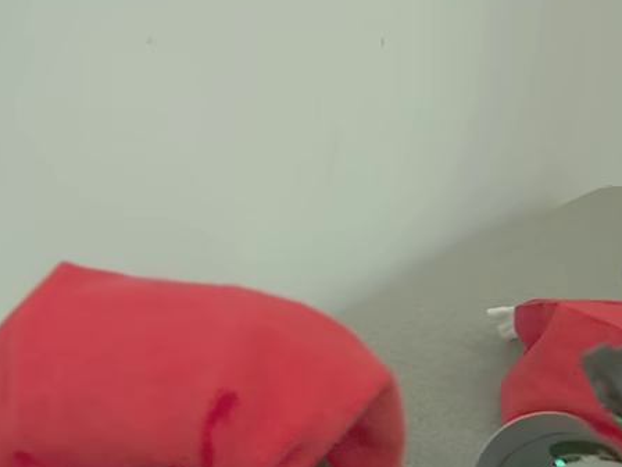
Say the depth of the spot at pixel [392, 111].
854 millimetres
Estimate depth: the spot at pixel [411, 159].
915 millimetres
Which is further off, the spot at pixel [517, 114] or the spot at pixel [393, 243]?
the spot at pixel [517, 114]
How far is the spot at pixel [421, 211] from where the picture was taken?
969 millimetres
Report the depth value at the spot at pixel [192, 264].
655 millimetres
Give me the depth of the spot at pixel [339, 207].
820 millimetres
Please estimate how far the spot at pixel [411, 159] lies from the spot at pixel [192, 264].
378 millimetres
